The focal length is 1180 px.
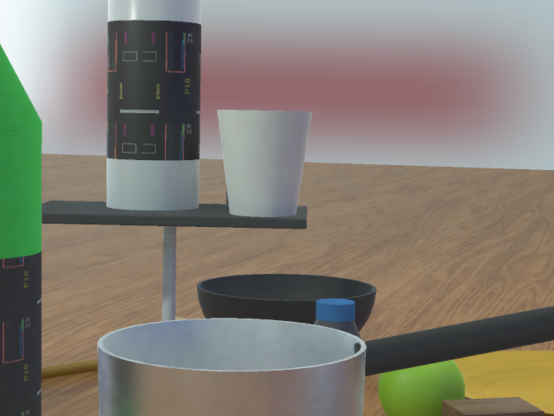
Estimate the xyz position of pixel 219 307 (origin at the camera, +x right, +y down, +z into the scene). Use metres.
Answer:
(-0.054, 0.094, 1.110)

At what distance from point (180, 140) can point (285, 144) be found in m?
0.097

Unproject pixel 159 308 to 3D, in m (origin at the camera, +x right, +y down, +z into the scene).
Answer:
(-0.143, 0.122, 1.429)

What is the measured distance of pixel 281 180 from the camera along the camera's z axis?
898mm

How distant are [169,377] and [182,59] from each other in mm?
342

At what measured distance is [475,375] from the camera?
41.07 inches

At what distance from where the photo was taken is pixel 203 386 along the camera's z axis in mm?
666

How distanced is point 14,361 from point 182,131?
31.1 centimetres

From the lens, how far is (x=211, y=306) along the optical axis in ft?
3.675

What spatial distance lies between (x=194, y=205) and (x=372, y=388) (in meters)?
0.233

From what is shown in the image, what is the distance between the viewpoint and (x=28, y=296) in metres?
0.688

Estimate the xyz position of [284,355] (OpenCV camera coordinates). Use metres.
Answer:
(0.005, 0.103, 0.824)

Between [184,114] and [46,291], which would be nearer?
[184,114]

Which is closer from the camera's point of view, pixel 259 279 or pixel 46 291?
pixel 259 279

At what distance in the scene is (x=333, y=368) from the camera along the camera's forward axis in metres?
0.690

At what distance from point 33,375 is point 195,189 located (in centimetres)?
29.9

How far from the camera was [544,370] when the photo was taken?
42.47 inches

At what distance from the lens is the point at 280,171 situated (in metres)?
0.896

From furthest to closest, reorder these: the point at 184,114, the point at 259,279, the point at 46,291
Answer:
the point at 46,291
the point at 259,279
the point at 184,114

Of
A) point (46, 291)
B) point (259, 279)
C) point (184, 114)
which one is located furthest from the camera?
point (46, 291)

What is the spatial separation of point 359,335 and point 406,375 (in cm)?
5.0

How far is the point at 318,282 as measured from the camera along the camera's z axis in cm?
124.7
